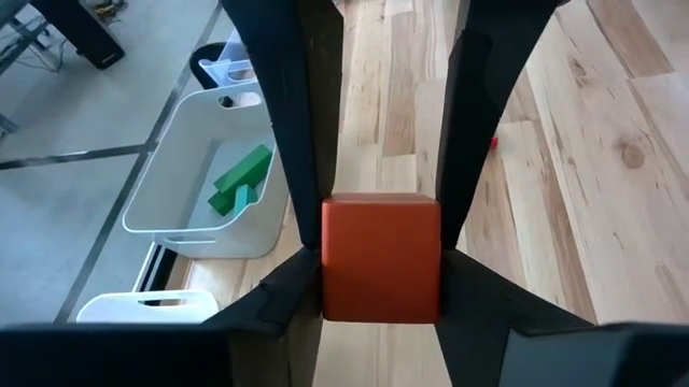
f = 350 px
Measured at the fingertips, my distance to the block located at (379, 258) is 20 millimeters.
